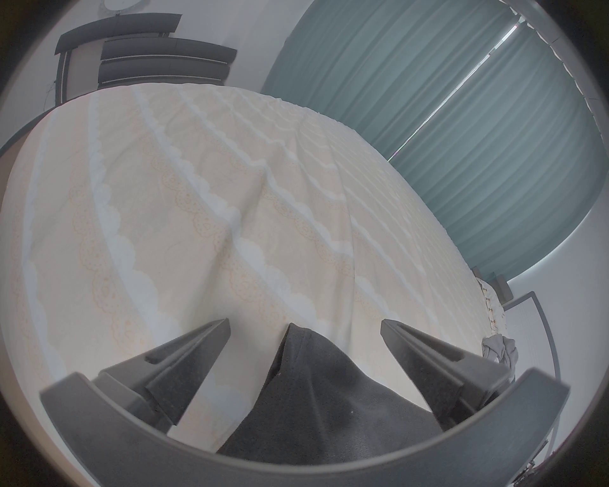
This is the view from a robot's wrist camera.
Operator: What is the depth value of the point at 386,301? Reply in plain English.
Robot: Roughly 0.168 m.
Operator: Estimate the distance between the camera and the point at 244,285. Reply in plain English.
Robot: I'd say 0.100 m.
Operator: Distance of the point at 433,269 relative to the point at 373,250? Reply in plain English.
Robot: Somewhere around 0.244 m.
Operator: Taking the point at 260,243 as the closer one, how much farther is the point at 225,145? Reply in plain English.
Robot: by 0.040 m
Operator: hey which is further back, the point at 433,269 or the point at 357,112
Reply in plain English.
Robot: The point at 357,112, I'd say.
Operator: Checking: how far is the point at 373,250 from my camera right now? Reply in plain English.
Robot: Estimated at 0.206 m.
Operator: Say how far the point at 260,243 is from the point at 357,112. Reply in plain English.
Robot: About 1.613 m, straight-line.
